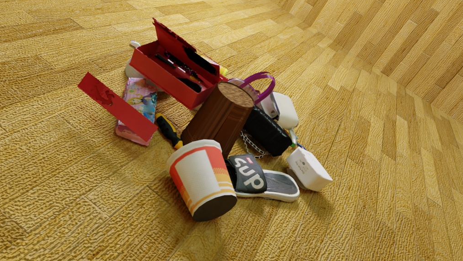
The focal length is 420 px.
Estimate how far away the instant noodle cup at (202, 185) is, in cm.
85.0
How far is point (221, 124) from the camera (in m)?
0.959
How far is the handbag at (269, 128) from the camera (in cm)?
118.9
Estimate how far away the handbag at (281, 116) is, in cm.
131.0
